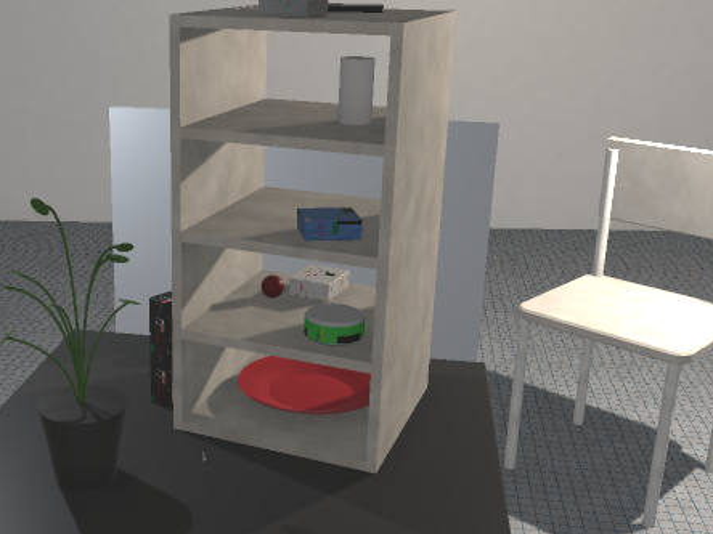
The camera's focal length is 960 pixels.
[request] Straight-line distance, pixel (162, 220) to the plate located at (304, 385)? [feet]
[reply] 2.0
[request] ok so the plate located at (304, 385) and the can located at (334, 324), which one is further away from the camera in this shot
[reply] plate
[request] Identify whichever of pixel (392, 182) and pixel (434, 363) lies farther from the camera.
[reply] pixel (434, 363)
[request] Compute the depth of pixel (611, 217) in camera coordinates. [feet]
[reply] 9.1
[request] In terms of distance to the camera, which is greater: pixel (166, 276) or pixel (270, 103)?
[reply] pixel (166, 276)
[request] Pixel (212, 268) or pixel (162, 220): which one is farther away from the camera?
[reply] pixel (162, 220)
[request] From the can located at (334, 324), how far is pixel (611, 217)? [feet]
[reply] 5.3
